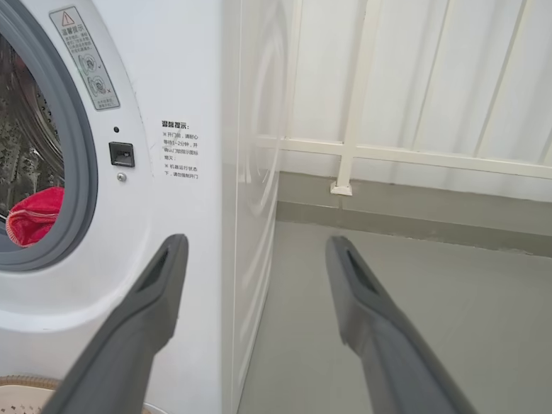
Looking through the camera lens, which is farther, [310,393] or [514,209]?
[514,209]

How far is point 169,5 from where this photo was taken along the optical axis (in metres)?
0.226

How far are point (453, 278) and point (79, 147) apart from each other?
949 millimetres

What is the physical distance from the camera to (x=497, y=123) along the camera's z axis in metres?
1.128

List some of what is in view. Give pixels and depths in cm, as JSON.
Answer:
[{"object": "white railing", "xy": [465, 159], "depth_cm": 113.6}, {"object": "grey gasket", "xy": [34, 217], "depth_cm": 39.7}]

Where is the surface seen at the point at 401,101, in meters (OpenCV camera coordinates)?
(0.398, -0.337, 1.160)

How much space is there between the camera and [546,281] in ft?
3.182

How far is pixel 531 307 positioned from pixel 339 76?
816mm

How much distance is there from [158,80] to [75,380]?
0.230 meters

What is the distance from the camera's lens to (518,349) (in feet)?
2.442

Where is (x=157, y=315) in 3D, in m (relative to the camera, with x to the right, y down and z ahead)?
(-0.028, 0.025, 0.078)

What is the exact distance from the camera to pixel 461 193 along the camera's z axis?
4.235ft

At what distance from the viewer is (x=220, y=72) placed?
24.3 cm

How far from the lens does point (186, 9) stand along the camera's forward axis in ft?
0.742

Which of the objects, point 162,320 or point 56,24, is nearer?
point 162,320

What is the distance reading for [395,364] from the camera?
0.068 meters

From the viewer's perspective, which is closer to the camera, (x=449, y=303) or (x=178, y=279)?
(x=178, y=279)

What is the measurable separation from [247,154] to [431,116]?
0.984 m
